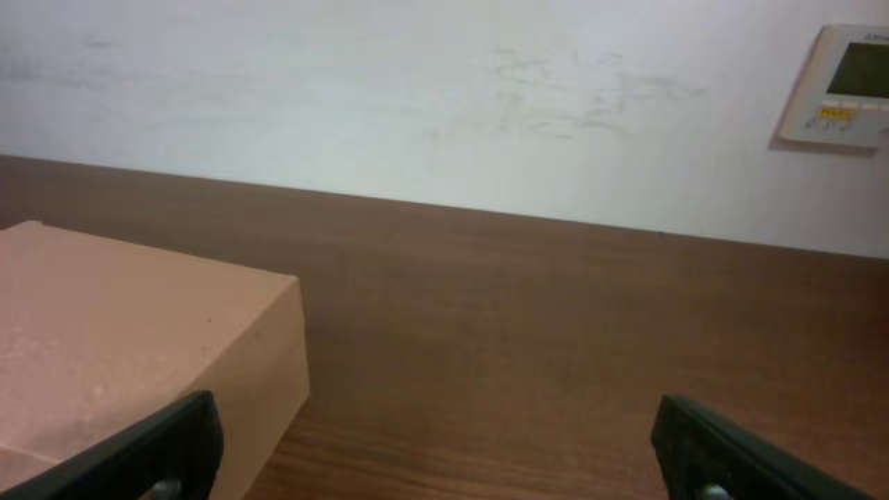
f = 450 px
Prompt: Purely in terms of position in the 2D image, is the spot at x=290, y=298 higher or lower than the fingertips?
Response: Higher.

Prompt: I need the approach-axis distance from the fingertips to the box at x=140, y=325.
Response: 11.1 cm.

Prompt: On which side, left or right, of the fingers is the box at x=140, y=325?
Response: Left.

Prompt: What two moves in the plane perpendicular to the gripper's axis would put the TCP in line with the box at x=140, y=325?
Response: Left: 14.7 cm, down: 5.4 cm.

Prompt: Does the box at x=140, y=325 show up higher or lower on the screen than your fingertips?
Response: Higher.

